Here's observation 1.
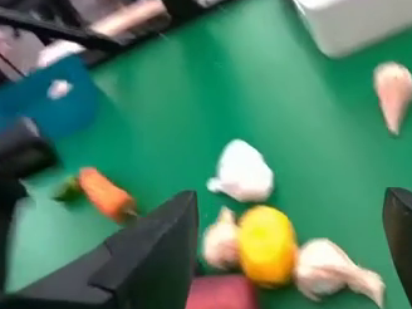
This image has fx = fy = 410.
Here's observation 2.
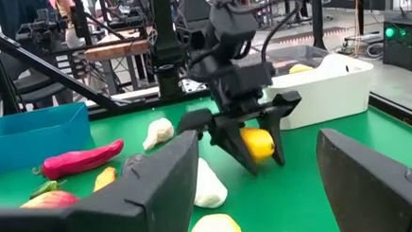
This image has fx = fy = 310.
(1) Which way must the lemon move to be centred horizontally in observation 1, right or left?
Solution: Left
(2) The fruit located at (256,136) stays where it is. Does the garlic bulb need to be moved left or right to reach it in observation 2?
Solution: Right
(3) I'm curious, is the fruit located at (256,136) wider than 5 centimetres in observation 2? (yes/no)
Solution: No
